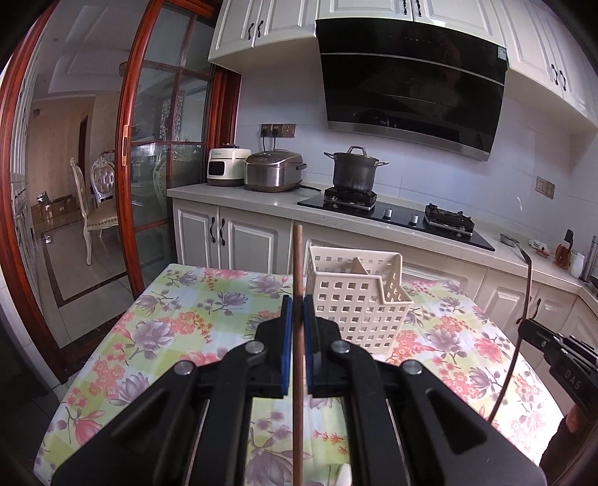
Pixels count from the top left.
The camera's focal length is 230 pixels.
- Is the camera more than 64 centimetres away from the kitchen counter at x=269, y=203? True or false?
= true
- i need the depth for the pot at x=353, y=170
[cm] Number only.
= 91.2
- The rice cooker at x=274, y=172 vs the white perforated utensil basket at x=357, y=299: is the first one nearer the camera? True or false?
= false
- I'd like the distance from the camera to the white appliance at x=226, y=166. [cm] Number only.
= 117.1
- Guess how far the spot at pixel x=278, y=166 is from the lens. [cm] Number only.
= 106.5
